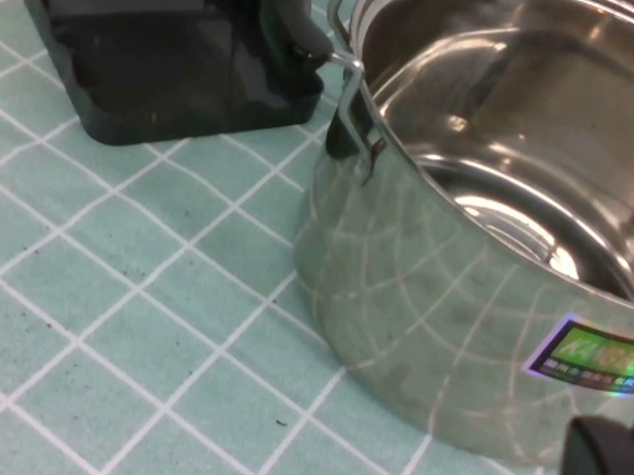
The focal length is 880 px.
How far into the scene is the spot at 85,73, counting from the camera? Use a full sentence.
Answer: In camera coordinates, the spot at 85,73 has a depth of 47.2 centimeters.
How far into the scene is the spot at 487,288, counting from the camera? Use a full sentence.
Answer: In camera coordinates, the spot at 487,288 has a depth of 32.5 centimeters.
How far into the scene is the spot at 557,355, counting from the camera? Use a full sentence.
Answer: In camera coordinates, the spot at 557,355 has a depth of 33.6 centimeters.
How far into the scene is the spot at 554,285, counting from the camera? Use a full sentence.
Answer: In camera coordinates, the spot at 554,285 has a depth of 30.8 centimeters.
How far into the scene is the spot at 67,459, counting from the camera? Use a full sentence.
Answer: In camera coordinates, the spot at 67,459 has a depth of 34.0 centimeters.
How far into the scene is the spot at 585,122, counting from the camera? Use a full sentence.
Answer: In camera coordinates, the spot at 585,122 has a depth of 50.3 centimeters.
